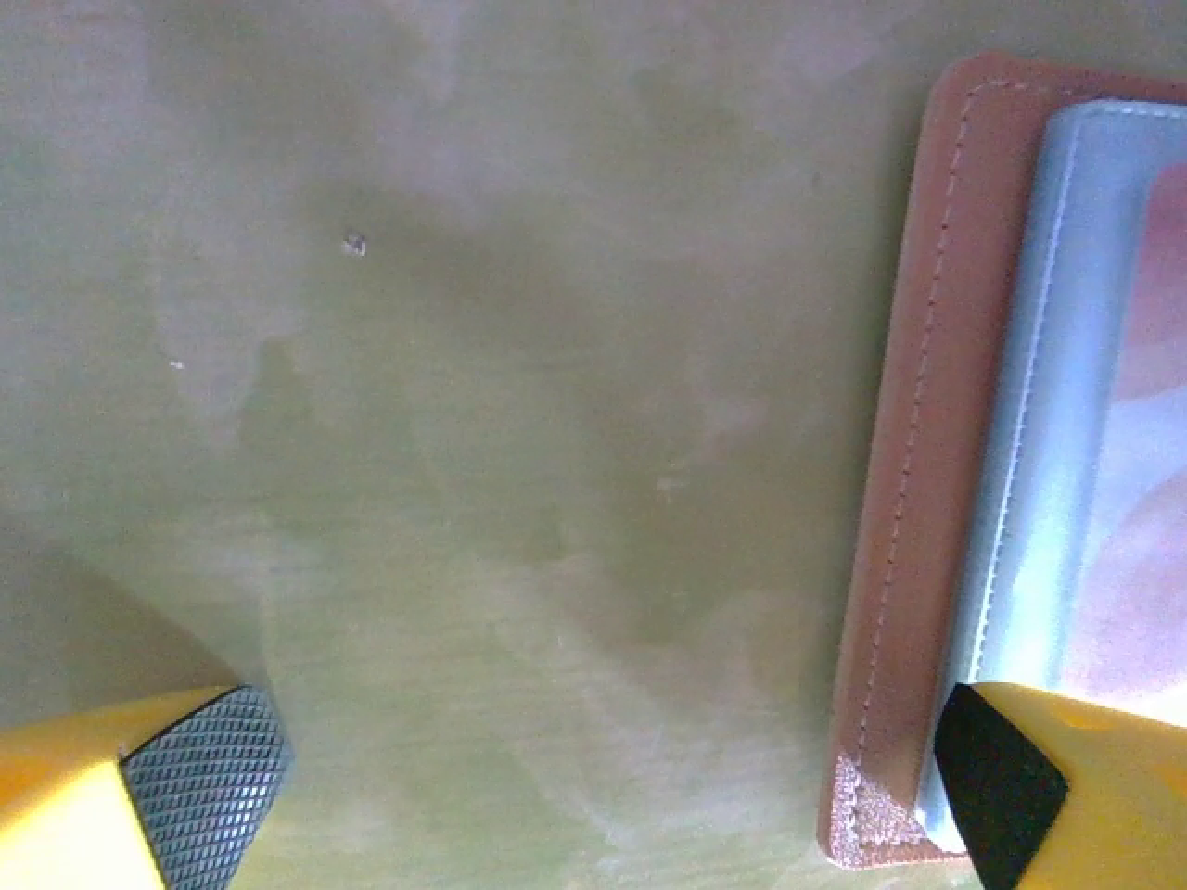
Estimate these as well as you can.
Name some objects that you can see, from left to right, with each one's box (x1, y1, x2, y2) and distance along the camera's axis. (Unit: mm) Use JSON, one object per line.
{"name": "brown leather wallet", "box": [818, 54, 1187, 868], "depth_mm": 83}
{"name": "light blue wallet", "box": [916, 100, 1187, 851], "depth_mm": 87}

